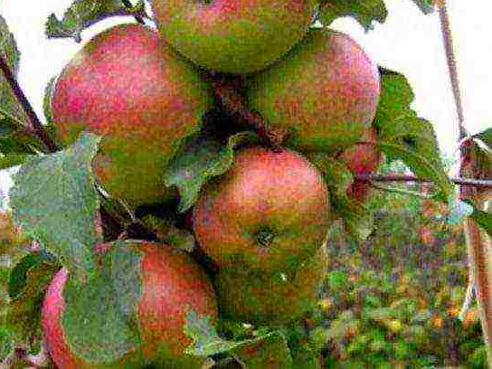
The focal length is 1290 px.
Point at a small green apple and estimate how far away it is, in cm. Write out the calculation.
Pixel: (318, 92)
Edge pixels: (252, 108), (379, 76)
Apparent span = sqrt((379 - 252)^2 + (108 - 76)^2) = 131 px
Real span: about 6.2 cm
Depth = focal length * real span / apparent span = 1290 * 6.2 / 131 = 61.1 cm
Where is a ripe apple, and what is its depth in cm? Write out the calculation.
Pixel: (130, 108)
Edge pixels: (116, 26), (148, 203)
Apparent span = sqrt((148 - 116)^2 + (203 - 26)^2) = 180 px
Real span: about 8.4 cm
Depth = focal length * real span / apparent span = 1290 * 8.4 / 180 = 60.2 cm
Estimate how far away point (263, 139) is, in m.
0.61
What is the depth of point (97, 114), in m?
0.60
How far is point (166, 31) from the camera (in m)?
0.60
